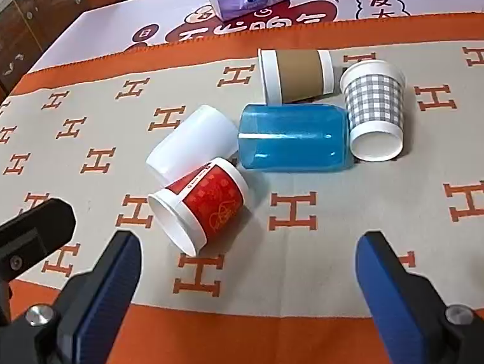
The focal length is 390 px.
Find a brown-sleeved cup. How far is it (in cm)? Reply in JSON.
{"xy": [296, 76], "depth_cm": 44.0}
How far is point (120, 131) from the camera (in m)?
0.527
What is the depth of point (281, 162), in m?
0.386
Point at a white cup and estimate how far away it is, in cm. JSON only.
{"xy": [191, 142], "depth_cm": 39.8}
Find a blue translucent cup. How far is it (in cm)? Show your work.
Position in the image: (293, 137)
Opposite edges: (237, 138), (349, 138)
Size in pixels = 349 - 237 = 112 px
Physical size ~ 10.8 cm
Depth = focal length * physical size / size in pixels = 390 * 10.8 / 112 = 37.6 cm
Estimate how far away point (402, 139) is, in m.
0.357
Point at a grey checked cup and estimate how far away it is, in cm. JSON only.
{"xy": [372, 110], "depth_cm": 35.8}
